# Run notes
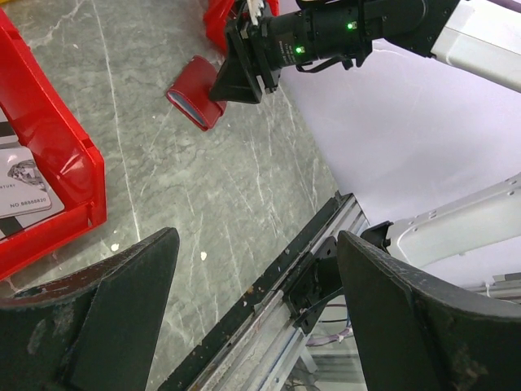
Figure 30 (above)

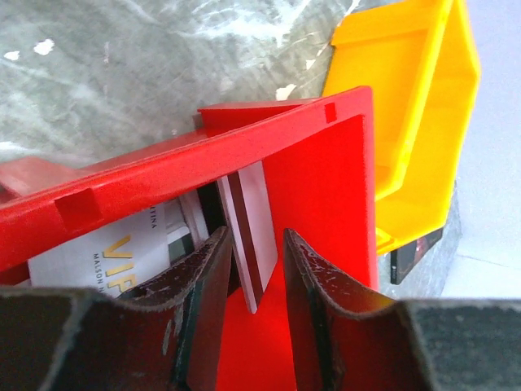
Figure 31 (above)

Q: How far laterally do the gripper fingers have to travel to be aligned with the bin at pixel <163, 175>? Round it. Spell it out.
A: Left: one inch
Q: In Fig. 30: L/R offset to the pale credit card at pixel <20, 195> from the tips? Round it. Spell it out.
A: Left: eight inches
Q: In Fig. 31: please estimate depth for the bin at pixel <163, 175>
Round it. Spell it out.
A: Three inches
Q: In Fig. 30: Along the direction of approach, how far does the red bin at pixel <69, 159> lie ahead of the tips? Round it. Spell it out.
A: Four inches
